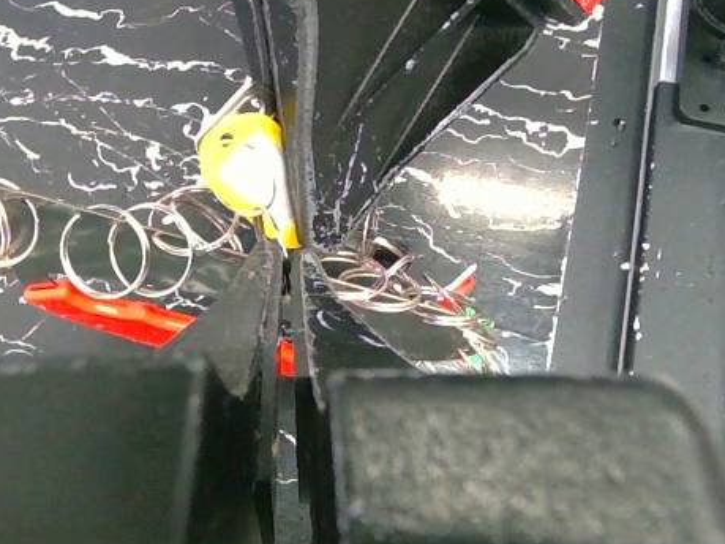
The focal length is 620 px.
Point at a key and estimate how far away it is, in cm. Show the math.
Position in the image: (240, 166)
Edge pixels: (207, 188), (284, 176)
Apparent size = √((284 − 207)² + (188 − 176)²) = 78 px
Physical size ≈ 1.9 cm
Depth = focal length × physical size ÷ apparent size = 620 × 1.9 ÷ 78 = 15.1 cm
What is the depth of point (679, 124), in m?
0.408
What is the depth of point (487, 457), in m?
0.040
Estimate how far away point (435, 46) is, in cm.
14.1
